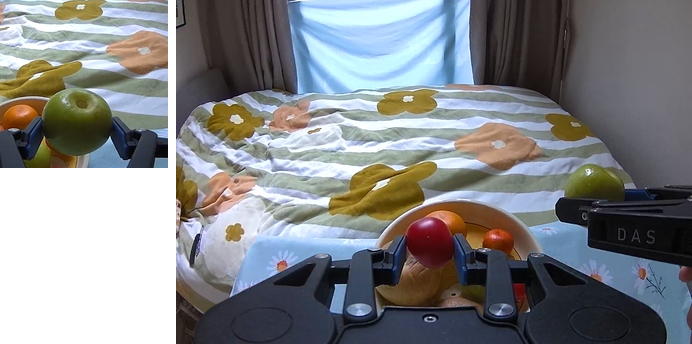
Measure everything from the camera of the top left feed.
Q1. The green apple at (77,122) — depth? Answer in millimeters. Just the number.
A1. 117

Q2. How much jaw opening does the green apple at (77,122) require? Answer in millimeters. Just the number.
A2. 46

